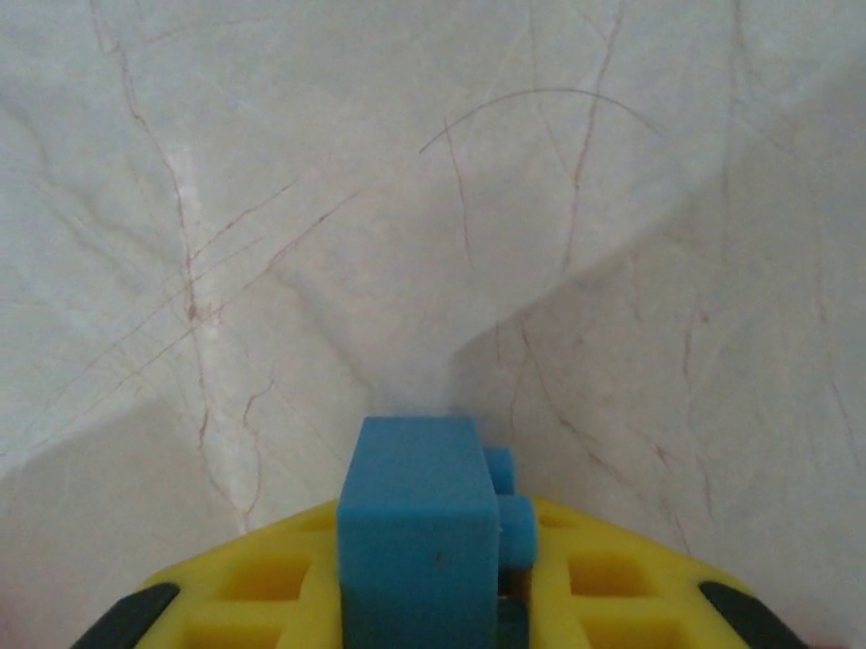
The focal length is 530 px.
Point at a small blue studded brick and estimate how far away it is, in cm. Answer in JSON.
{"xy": [413, 519], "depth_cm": 6.3}
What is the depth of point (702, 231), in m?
0.089
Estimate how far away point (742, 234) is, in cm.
8.9
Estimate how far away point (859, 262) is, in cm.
8.9
